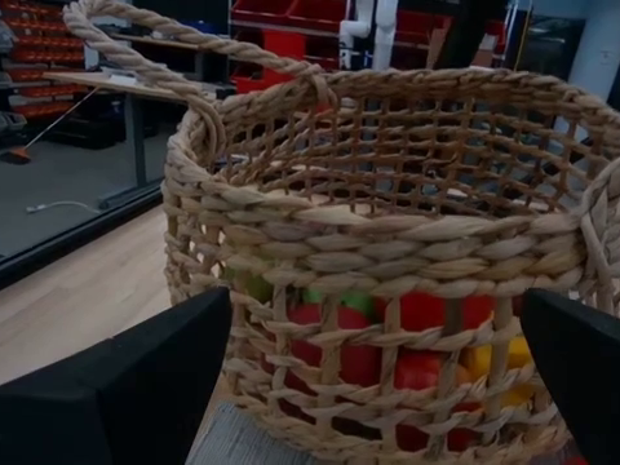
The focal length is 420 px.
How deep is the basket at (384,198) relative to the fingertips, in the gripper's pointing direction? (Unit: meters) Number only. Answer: 0.293
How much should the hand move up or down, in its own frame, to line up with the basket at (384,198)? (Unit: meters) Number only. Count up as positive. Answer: -0.047
